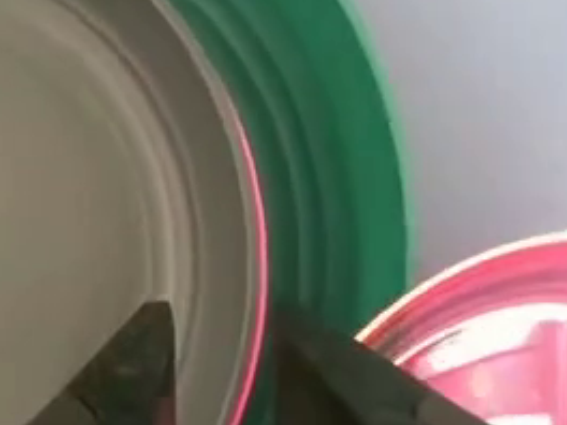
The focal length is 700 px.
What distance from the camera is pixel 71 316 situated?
0.571ft

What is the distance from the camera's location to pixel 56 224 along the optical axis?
17.7cm

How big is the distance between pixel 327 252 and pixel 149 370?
0.337 ft

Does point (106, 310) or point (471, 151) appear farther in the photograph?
point (471, 151)

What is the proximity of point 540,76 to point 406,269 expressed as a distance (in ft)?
0.25

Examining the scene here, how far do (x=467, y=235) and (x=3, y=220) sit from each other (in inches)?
5.06

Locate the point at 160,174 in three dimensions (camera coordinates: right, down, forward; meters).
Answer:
(-0.032, -0.010, 0.178)

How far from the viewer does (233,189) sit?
0.18 m

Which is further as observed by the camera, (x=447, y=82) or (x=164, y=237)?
(x=447, y=82)

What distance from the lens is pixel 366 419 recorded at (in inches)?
2.86

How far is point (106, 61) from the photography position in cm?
18.0

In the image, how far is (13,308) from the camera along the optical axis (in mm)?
173

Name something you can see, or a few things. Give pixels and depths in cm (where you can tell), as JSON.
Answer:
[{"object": "small translucent pink plate", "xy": [540, 383]}, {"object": "opaque pink plate", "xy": [263, 267], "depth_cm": 17.5}]

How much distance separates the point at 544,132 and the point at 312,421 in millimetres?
152

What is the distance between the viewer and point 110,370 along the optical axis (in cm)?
7.8

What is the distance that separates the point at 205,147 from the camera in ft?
0.58

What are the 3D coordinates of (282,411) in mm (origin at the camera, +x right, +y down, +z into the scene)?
(-1, 28, 100)

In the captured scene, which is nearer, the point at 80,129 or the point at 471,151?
the point at 80,129
